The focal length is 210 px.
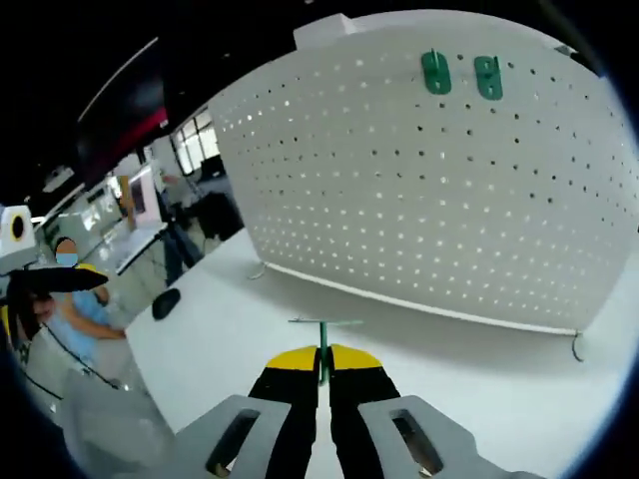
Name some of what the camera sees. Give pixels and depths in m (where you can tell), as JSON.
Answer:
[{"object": "thin green hook", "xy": [322, 329], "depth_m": 0.126}, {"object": "cable", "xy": [573, 343]}, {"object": "pegboard", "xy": [399, 200], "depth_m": 0.226}, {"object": "seated person", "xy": [75, 314]}]

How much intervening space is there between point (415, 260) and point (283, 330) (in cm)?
22.8

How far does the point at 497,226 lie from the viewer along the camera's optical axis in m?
0.171

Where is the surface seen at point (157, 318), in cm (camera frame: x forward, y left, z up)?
(36.2, 39.1, -16.8)

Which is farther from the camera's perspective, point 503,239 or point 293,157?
point 293,157

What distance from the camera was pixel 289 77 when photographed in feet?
0.642

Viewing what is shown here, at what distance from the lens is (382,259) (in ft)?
0.949

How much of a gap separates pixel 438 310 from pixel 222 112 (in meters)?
0.485

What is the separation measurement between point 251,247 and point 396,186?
451 mm

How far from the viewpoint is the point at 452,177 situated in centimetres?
17.6

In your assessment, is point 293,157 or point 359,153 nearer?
point 359,153

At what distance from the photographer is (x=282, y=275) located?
436 millimetres

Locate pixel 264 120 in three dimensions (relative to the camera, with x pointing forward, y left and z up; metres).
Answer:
(0.254, 0.085, 0.182)

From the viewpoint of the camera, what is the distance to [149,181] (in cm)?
53.3

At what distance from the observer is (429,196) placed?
20.2 cm

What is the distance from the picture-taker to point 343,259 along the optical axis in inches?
13.03

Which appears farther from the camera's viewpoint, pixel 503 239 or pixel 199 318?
pixel 199 318

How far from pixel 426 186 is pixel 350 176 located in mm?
90
